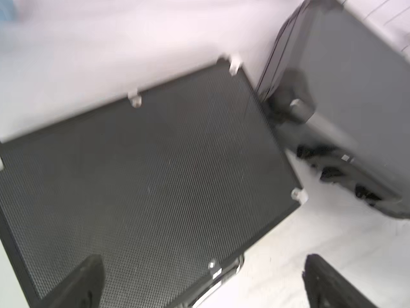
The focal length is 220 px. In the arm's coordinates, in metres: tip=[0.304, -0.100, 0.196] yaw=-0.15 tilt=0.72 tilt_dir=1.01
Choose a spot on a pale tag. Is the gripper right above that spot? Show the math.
Pale tag: pixel (346, 157)
Spot straight below the gripper: (152, 220)
Error right in the image ≈ 0.241 m
Error up in the image ≈ 0.062 m
Image right, in the arm's axes = (cos(yaw), sin(yaw)) = (cos(-0.15), sin(-0.15)) = (0.989, -0.149)
Image up, in the arm's axes = (-sin(yaw), cos(yaw)) = (0.149, 0.989)
Move = error right × image right + error up × image up = 0.241 × (0.989, -0.149) + 0.062 × (0.149, 0.989) = (0.248, 0.025) m
Target = tip + move = (0.304, -0.100) + (0.248, 0.025) = (0.552, -0.075) m
Length of the move = √(0.248² + 0.025²) = 0.249 m
Lined up (within 0.02 m)? 0.249 ≥ 0.02, so no
